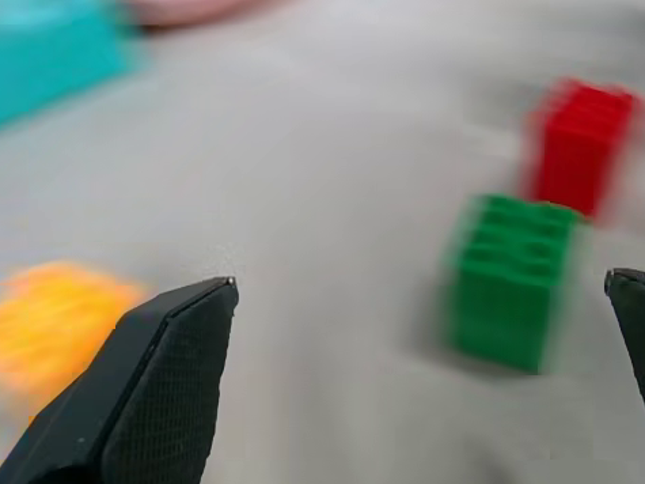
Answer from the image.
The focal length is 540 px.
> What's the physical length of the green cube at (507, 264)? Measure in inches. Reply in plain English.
Tip to tip, the green cube at (507, 264) measures about 1.8 inches.
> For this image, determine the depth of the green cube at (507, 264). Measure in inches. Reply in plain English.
The distance between the lens and the green cube at (507, 264) is 5.5 inches.
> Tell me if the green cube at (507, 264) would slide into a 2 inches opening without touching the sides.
yes
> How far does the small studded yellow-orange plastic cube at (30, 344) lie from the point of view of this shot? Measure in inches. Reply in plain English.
From where the picture was taken, the small studded yellow-orange plastic cube at (30, 344) is about 5.2 inches away.
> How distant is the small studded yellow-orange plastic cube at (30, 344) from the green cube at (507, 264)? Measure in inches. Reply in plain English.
The Euclidean distance from the green cube at (507, 264) to the small studded yellow-orange plastic cube at (30, 344) measures 4.8 inches.
